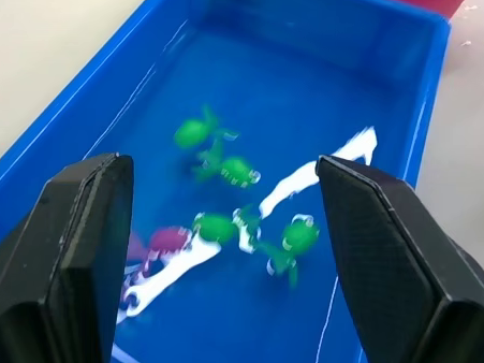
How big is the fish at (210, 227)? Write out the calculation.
Actual span ≈ 2.2 cm
Opposite edges: (194, 222), (232, 234)
Span in the image = √((232 − 194)² + (234 − 222)²) = 40 px
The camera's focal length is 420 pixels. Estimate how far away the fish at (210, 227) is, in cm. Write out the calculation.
Distance = focal length × actual span ÷ span in the image = 420 × 2.2 ÷ 40 = 23.1 cm
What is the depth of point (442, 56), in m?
0.260
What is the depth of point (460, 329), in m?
0.056
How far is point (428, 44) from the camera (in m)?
0.269
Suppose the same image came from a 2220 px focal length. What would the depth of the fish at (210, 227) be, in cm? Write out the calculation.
Distance = focal length × actual span ÷ span in the image = 2220 × 2.2 ÷ 40 = 122.1 cm
